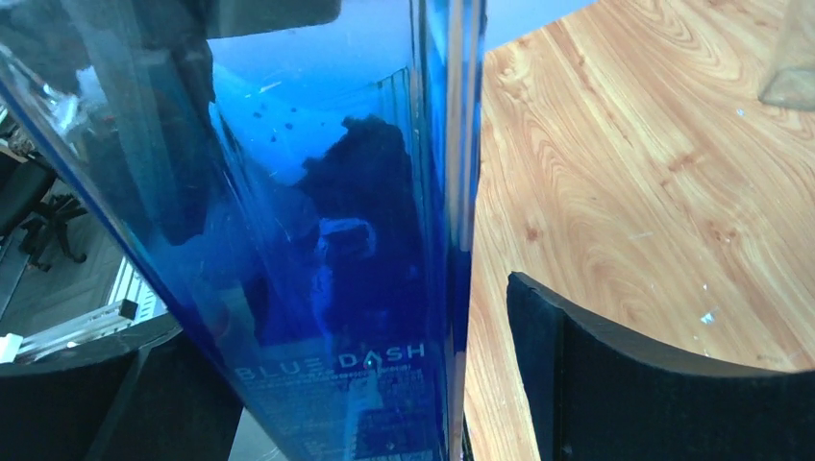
Which way is the blue bottle @ (253, 125) from the gripper, left or right? left
